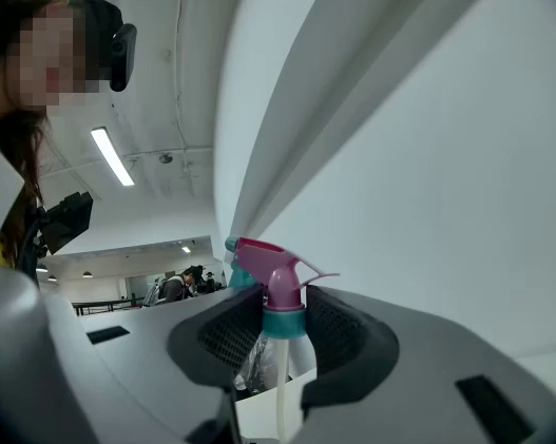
Query: Depth-wise, which is further back, pixel (411, 217) or pixel (176, 195)? Tell me briefly.
Result: I'd go with pixel (176, 195).
Query: Depth-wise, which is further back, pixel (416, 224) or pixel (310, 235)? Tell me briefly.
Result: I'd go with pixel (310, 235).
Query: Depth-wise, which is further back, pixel (426, 168) or pixel (174, 191)? Tell me briefly.
Result: I'd go with pixel (174, 191).
Query: How far is pixel (197, 104) from me, looking through this camera? Tell me briefly.
Result: The camera is 156.6 centimeters from pixel (197, 104).
Query: Estimate the true distance between pixel (174, 191) and pixel (176, 195). Tell me briefly.
Result: Around 13.3 centimeters, point to point.
